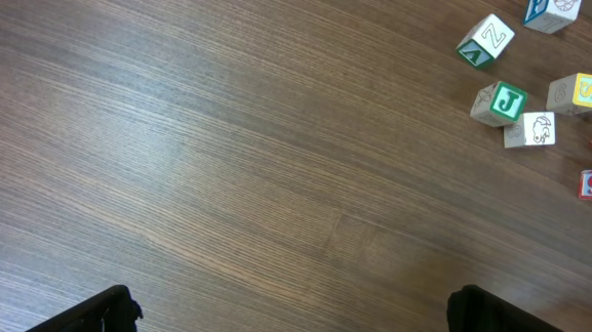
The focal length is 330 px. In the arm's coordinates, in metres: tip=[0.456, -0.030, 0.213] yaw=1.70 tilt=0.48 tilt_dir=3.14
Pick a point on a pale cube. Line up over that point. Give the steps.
Pale cube: pixel (488, 37)
Going straight down, the gripper lands at: (279, 224)
Offset right in the picture: about 0.190 m
Offset up in the picture: about 0.176 m
Picture right, in the arm's axes = (cos(yaw), sin(yaw)) = (cos(1.70), sin(1.70)) = (-0.129, 0.992)
Picture up, in the arm's axes = (-sin(yaw), cos(yaw)) = (-0.992, -0.129)
Move = offset right * picture right + offset up * picture up = 0.190 * (-0.129, 0.992) + 0.176 * (-0.992, -0.129) = (-0.199, 0.166) m
New position = tip + move = (0.456, -0.030) + (-0.199, 0.166) = (0.257, 0.136) m
Length of the move = sqrt((-0.199)^2 + 0.166^2) = 0.259 m
Already lined up (within 0.02 m)? 0.259 >= 0.02, so no
